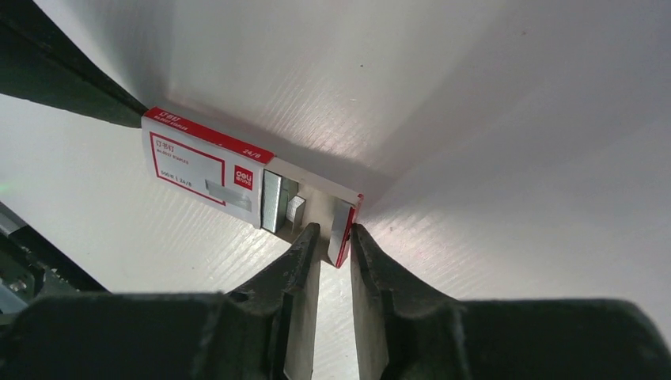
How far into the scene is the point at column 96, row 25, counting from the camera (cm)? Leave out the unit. 15.9
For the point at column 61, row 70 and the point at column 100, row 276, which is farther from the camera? point at column 100, row 276
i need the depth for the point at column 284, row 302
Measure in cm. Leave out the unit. 6.9
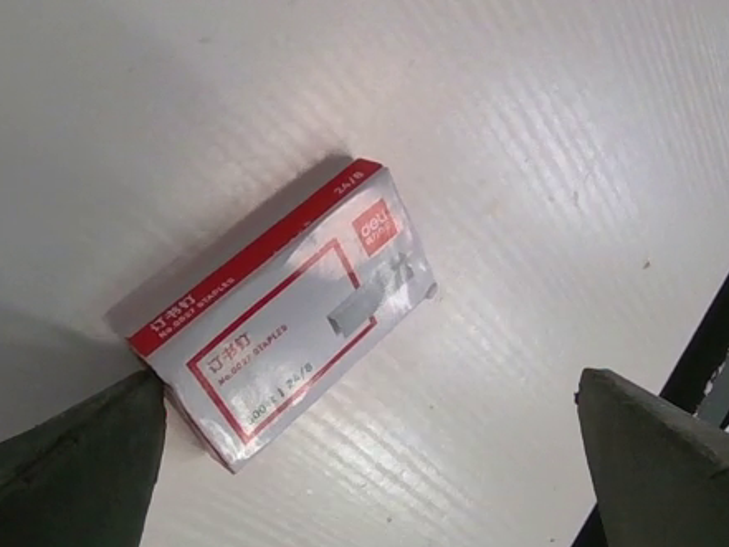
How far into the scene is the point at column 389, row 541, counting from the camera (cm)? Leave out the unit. 21.9
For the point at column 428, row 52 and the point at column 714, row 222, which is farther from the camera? point at column 714, row 222
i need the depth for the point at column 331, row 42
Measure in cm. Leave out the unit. 15.9
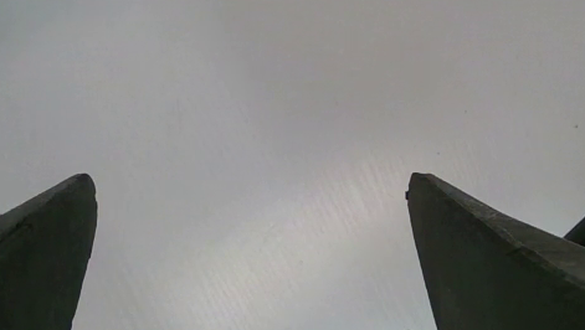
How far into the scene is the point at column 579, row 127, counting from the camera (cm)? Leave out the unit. 43.4
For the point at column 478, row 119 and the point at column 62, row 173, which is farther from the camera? point at column 478, row 119
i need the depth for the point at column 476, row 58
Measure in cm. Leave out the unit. 37.7
